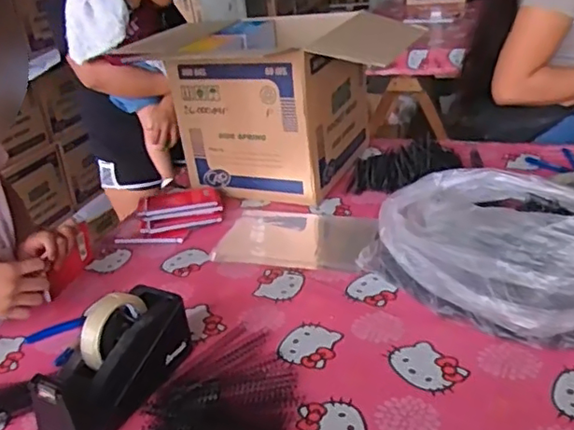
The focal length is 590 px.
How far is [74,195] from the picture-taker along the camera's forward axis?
250.2cm

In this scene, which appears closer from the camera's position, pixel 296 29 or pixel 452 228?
pixel 452 228

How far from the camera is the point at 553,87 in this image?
4.122 feet

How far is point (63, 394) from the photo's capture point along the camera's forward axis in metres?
0.630

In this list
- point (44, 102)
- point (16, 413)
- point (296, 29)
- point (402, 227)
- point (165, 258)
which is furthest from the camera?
point (44, 102)

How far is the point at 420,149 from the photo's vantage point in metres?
1.253

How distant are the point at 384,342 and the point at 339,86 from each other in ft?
1.909

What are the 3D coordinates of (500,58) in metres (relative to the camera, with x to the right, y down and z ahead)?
(0.444, -0.327, 1.269)

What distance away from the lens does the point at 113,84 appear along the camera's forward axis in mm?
1706

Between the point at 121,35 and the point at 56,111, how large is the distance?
38.67 inches

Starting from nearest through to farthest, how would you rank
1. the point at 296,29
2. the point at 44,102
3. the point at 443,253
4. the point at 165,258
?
1. the point at 443,253
2. the point at 165,258
3. the point at 296,29
4. the point at 44,102

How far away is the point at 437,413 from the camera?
2.185 feet

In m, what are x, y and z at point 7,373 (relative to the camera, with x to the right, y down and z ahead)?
(-0.379, 0.215, 0.781)

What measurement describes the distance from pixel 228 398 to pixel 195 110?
64.8 cm

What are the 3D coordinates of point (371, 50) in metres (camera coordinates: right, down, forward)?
(0.161, -0.317, 1.159)

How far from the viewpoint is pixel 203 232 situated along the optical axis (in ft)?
3.624

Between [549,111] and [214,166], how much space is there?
778 millimetres

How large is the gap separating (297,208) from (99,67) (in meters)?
0.858

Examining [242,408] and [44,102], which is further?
[44,102]

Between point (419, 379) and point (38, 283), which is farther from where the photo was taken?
point (38, 283)

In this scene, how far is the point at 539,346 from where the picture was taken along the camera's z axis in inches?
29.24

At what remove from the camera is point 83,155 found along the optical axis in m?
2.521

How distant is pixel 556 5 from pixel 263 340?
36.10 inches
